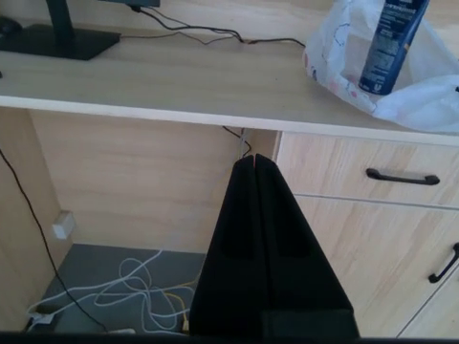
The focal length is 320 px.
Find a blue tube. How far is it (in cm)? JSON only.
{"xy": [409, 14], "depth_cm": 48.3}
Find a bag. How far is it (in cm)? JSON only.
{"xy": [435, 101], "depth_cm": 47.3}
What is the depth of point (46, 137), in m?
1.056
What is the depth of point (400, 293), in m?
0.772
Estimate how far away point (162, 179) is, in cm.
117.3
